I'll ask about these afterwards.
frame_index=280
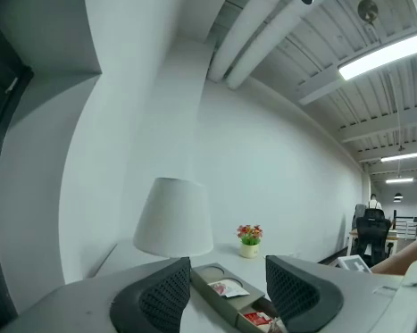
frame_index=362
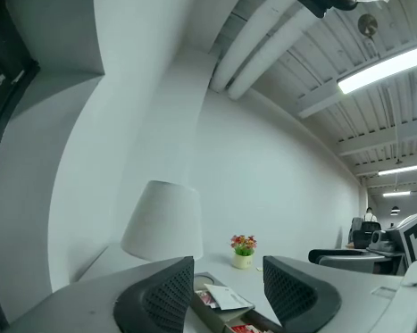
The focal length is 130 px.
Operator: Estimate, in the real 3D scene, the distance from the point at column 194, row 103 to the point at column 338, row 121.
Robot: ~114.6in
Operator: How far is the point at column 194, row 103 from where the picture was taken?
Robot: ~45.6in
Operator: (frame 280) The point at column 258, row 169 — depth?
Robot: ~55.6in
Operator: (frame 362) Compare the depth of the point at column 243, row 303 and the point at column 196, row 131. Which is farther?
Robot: the point at column 196, row 131
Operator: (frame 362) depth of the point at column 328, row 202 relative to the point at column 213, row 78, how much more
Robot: ~19.5in
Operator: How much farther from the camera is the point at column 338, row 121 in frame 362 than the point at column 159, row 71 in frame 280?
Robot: 37.6in
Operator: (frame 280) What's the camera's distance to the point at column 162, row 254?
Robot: ~9.0in
